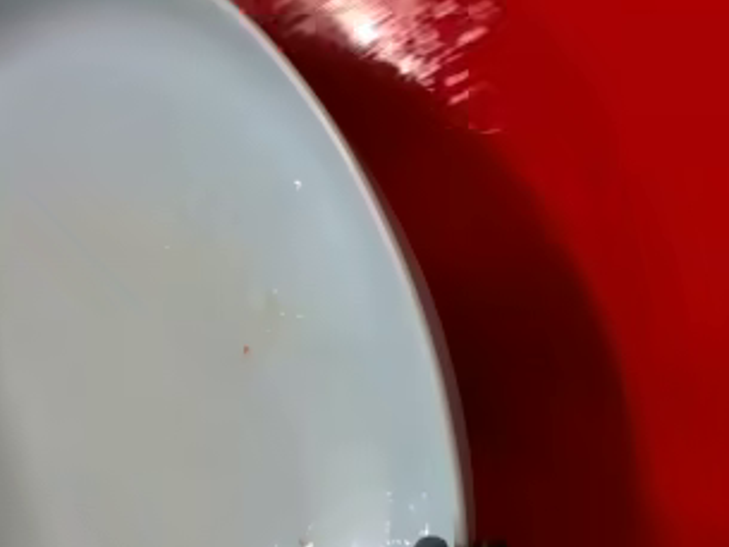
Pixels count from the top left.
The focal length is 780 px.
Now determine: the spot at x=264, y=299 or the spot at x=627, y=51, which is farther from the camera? The spot at x=264, y=299.
